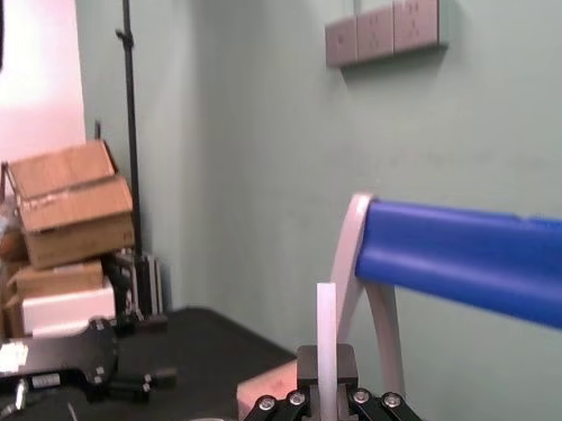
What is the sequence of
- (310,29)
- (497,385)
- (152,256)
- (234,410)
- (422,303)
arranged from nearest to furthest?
(234,410) → (497,385) → (422,303) → (310,29) → (152,256)

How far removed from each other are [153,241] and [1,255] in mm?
716

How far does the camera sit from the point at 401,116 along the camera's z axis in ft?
2.640

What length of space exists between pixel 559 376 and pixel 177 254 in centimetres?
130.7

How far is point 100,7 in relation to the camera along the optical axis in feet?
6.781

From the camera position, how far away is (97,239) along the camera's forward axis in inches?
70.55

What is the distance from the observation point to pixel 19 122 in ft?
7.521

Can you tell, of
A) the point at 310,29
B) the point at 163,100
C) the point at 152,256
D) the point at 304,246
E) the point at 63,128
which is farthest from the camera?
the point at 63,128

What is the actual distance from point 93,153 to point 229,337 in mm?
1279

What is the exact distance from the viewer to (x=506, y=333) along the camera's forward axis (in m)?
0.692

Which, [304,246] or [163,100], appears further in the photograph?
[163,100]

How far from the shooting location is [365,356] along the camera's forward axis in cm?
94.4

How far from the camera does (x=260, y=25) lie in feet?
3.625

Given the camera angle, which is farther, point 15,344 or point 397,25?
point 397,25

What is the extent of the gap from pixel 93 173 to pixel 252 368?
1.359m

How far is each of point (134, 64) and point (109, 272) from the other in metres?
0.846

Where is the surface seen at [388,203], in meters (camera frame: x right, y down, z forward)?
(0.093, -0.006, 0.381)

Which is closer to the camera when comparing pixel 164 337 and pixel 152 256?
pixel 164 337

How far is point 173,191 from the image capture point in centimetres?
162.2

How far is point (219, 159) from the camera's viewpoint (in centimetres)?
134.0

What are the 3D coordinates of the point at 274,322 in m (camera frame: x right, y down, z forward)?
(-0.016, 0.306, 1.213)

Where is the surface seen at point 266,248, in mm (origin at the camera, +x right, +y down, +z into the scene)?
(-37, 103, 1200)

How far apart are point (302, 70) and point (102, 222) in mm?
1147
